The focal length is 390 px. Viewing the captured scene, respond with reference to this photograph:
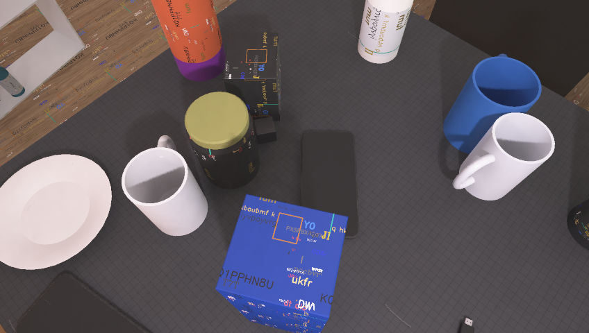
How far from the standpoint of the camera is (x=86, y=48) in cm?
182.9

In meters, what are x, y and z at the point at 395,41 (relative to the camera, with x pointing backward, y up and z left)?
(-0.573, 0.184, -0.149)

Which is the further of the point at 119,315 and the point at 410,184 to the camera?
the point at 410,184

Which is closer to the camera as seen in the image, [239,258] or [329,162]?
[239,258]

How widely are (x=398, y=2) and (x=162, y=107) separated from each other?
1.180 feet

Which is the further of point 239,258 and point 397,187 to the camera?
point 397,187

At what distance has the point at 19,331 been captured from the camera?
42.8 cm

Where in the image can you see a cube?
(265,130)

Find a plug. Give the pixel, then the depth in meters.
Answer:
(466, 327), 0.425 meters

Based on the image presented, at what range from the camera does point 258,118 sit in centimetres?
53.4

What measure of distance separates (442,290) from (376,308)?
81 millimetres

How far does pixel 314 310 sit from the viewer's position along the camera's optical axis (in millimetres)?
251

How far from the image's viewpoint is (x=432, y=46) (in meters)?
0.624

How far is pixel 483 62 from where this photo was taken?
1.540ft

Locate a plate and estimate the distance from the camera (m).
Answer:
[52,211], 0.498 m

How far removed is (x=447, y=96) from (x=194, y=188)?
390 millimetres

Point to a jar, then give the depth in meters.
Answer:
[223,139], 0.411 meters

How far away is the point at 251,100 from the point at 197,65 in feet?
0.372

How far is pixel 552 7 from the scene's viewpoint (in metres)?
1.207

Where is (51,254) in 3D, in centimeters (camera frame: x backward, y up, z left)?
(-46.3, -10.5, 28.8)

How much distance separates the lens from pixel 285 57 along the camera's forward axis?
617mm
